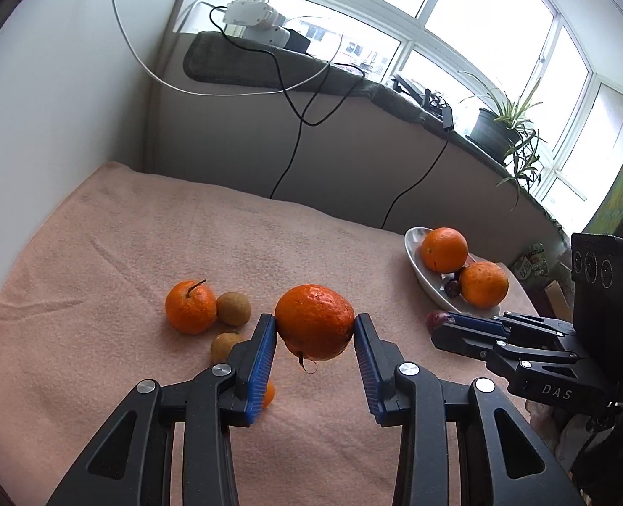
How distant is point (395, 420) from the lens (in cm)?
6.4

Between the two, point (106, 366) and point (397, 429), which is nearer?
point (106, 366)

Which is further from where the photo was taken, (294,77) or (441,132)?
(441,132)

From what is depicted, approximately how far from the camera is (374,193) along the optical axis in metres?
0.492

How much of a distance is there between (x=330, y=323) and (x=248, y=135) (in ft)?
1.229

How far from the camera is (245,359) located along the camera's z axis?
8.3 cm

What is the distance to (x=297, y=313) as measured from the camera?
110mm

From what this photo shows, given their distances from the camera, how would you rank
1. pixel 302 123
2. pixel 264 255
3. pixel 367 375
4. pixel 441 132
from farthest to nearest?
pixel 441 132 → pixel 302 123 → pixel 264 255 → pixel 367 375

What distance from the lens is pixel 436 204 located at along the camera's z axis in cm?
53.5

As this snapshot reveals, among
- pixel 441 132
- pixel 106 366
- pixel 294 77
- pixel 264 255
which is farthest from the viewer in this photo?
pixel 441 132

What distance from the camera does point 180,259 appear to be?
8.01 inches

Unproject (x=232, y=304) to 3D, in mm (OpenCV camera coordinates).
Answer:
(-56, 36, 175)

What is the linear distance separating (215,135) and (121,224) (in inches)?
9.73

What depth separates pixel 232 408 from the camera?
0.065 meters

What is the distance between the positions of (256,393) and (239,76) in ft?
1.355

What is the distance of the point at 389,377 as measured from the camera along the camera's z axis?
7.3 cm

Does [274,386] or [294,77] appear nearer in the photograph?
[274,386]

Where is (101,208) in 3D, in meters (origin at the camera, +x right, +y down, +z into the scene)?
(-0.217, -0.046, 0.200)

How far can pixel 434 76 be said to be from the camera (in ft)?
3.166

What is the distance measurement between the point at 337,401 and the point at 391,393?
0.370 ft

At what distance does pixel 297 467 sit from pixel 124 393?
115 mm

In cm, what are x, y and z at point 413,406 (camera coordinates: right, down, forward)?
(2.9, 4.4, 6.0)

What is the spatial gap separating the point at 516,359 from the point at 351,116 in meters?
0.409
